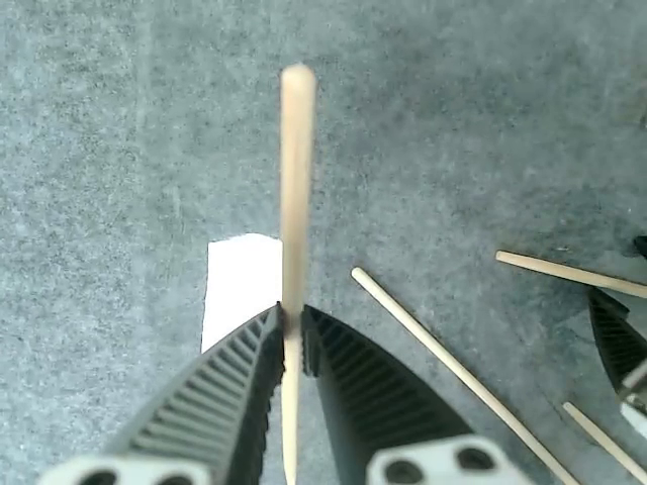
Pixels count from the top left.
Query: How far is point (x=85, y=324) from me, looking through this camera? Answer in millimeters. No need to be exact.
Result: 233 mm
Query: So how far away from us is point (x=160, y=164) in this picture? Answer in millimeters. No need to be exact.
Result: 209 mm
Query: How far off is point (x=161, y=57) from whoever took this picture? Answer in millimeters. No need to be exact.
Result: 198 mm
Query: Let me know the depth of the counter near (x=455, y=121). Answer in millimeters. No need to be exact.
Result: 202 mm
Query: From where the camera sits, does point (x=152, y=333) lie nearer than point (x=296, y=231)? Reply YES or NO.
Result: NO
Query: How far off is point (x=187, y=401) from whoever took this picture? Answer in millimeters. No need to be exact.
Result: 90 mm
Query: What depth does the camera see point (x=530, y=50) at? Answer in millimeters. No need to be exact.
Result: 195 mm
